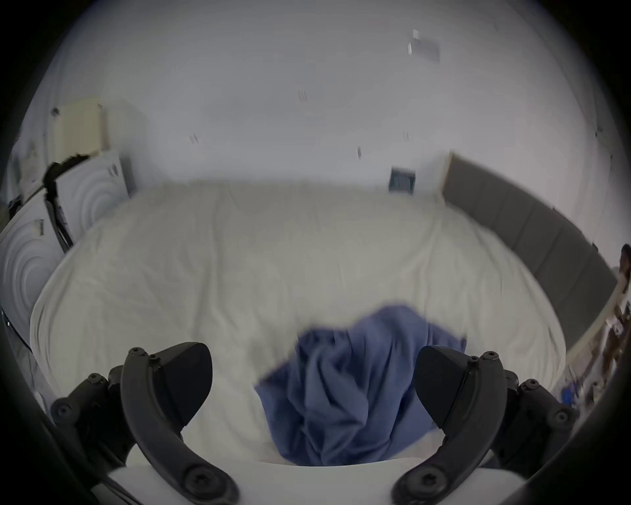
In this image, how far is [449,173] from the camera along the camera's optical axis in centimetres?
89.0

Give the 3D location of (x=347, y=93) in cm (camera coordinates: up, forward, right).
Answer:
(83.9, 73.7, 16.6)

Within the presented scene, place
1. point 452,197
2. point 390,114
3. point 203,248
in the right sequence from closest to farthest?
point 203,248, point 390,114, point 452,197

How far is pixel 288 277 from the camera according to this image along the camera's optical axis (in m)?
0.382

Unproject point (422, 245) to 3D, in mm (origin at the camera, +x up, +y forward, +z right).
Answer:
(25, 522, 332)

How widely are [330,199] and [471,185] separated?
775 mm

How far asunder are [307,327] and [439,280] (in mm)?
350

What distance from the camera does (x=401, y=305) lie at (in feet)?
1.127

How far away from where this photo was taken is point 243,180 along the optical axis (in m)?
0.993

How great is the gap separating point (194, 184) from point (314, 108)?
76.7 centimetres

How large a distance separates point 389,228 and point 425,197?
63.8 cm

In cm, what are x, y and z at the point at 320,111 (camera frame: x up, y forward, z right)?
(74.2, 79.9, 2.3)

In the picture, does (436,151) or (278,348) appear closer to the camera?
(278,348)

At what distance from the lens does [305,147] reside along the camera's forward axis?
0.912 m

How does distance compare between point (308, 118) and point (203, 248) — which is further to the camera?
point (308, 118)

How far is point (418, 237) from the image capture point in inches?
21.96

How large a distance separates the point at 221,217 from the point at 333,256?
387mm

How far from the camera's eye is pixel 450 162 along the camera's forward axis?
0.873 metres

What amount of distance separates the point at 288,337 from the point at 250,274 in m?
0.162

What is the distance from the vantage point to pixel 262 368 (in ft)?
0.770

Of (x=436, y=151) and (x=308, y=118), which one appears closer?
(x=308, y=118)

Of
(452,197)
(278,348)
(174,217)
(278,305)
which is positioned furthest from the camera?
(452,197)

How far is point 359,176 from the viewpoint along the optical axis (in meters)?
1.023
